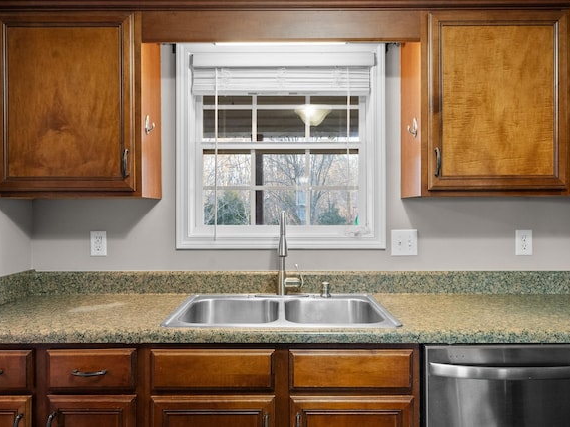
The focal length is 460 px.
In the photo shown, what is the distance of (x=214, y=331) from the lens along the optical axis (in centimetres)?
147

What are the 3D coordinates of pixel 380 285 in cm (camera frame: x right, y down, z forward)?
(44, 33, 208)

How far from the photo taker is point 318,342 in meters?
1.46

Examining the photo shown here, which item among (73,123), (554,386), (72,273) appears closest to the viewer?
(554,386)

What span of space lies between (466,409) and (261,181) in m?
1.32

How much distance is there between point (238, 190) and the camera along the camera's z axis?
2240 millimetres

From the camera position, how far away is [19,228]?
2.02m

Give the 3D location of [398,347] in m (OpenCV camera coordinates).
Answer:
(0.37, 0.43, 1.47)

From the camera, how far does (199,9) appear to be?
181cm

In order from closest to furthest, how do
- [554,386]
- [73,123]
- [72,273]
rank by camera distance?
[554,386] < [73,123] < [72,273]

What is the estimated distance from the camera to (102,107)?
1.76m

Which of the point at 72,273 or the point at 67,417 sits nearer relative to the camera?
the point at 67,417

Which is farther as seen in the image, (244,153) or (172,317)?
(244,153)

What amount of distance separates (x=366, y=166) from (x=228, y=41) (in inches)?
33.9

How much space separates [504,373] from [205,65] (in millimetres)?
1741

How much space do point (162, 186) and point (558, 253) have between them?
1.87 metres

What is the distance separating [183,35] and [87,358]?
1.25 metres

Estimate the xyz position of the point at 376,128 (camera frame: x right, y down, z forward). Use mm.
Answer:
(428, -398, 2132)

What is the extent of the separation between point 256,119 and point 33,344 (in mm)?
1350

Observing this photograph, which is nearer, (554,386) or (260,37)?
(554,386)

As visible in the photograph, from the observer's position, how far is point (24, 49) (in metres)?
1.77

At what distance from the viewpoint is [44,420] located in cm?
147

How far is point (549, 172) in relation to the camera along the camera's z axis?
179 cm
